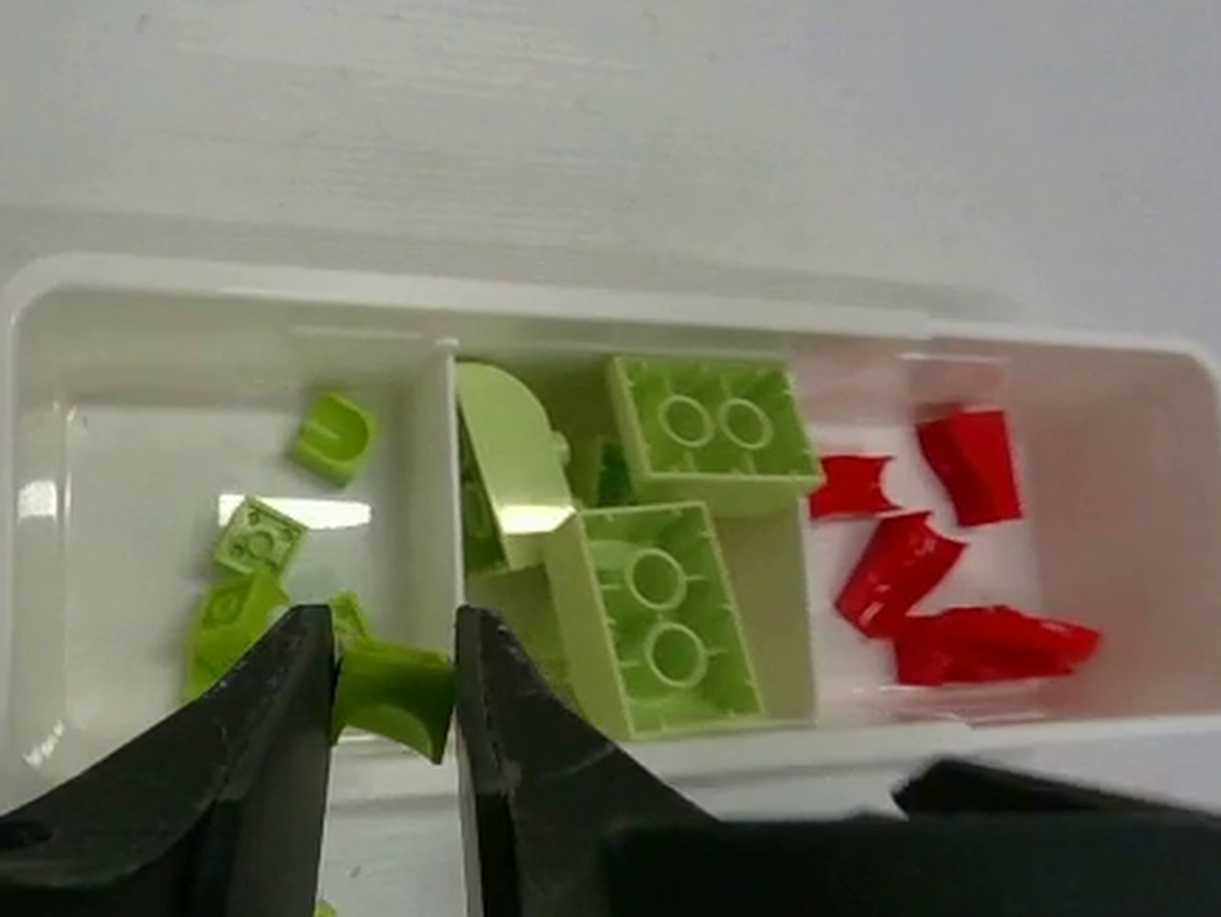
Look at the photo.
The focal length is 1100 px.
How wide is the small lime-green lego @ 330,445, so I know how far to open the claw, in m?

0.017 m.

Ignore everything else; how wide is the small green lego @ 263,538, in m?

0.016 m.

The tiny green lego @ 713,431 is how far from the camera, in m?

0.248 m.

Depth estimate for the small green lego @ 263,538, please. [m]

0.244 m.

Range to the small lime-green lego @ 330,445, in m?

0.256 m.

